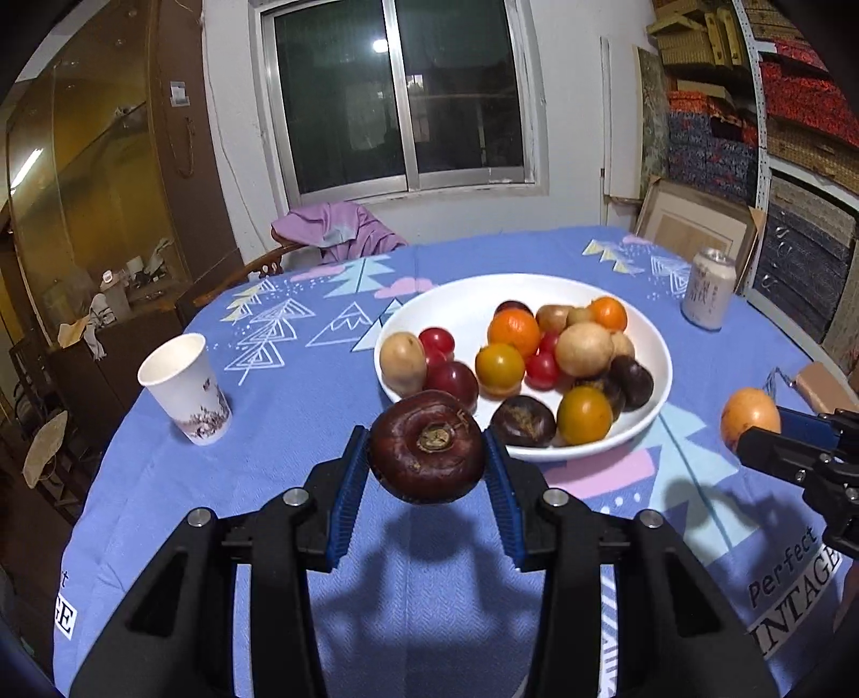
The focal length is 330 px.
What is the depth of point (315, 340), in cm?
36.7
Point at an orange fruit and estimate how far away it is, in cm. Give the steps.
Position in the image: (514, 328)
Edge pixels: (491, 320), (539, 340)
Apparent span = sqrt((539 - 491)^2 + (340 - 320)^2) = 52 px
True span: about 4.3 cm
Depth = focal length * true span / apparent span = 330 * 4.3 / 52 = 27.3 cm
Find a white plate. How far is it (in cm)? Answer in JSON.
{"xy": [463, 306], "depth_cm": 35.4}
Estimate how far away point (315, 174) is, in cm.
126.0
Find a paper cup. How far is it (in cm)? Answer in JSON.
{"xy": [177, 374], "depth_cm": 20.0}
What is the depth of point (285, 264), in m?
1.278
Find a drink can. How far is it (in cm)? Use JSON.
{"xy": [699, 304], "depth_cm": 28.9}
